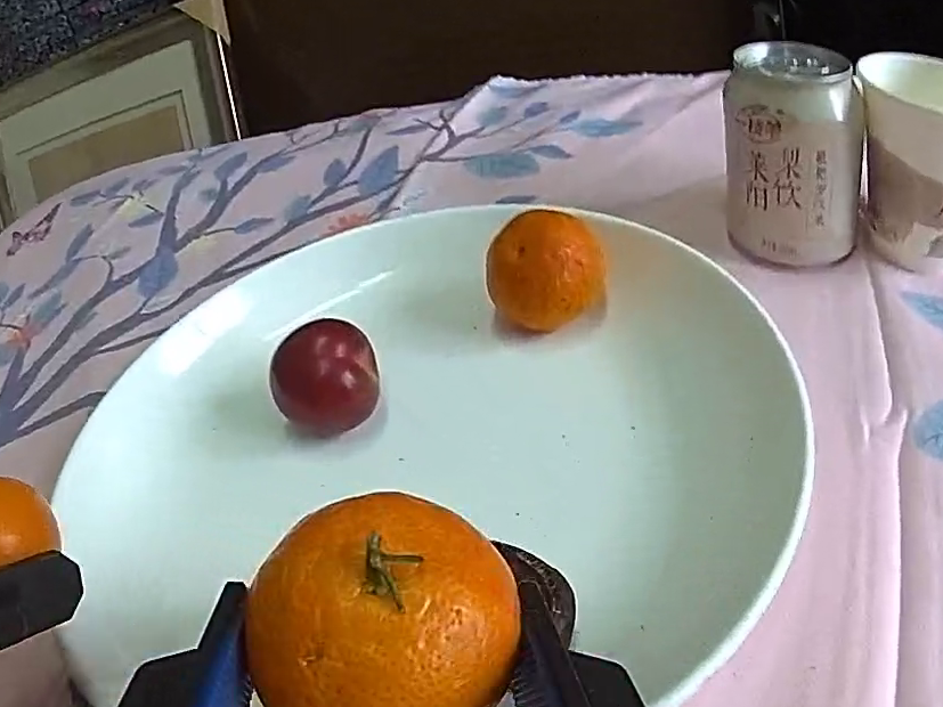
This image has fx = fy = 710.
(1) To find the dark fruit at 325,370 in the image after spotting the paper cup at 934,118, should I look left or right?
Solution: Left.
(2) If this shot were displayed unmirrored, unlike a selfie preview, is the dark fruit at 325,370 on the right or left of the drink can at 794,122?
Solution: Left.
